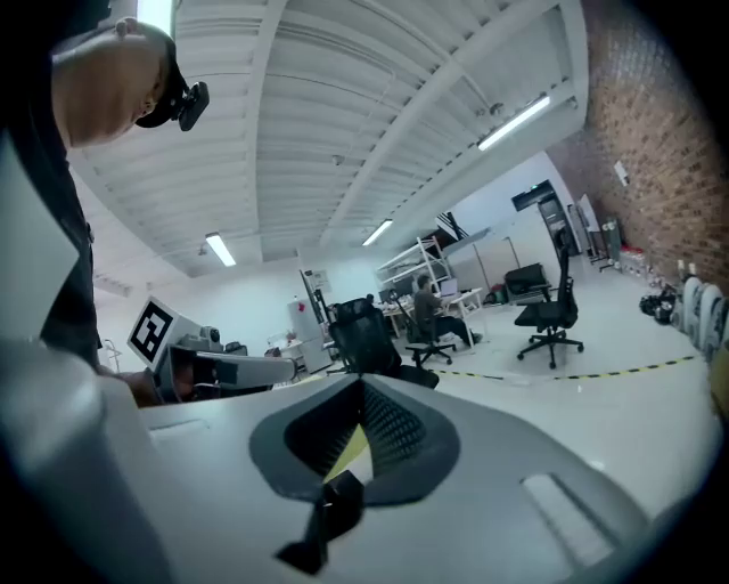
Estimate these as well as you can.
Measured from the camera, the closer of point [498, 273] and point [368, 162] is point [368, 162].
Seen from the camera, point [398, 258] lies at a depth of 4.13 m.
From where the picture was taken, point [517, 226] is about 2.86 m away.
distance from point [467, 339] to point [301, 229] is roughly 3.60 m
Depth-wise, point [301, 229] exceeds point [467, 339] by 1.34 m.
Point [242, 334] has a depth from the camera of 3.14 m.
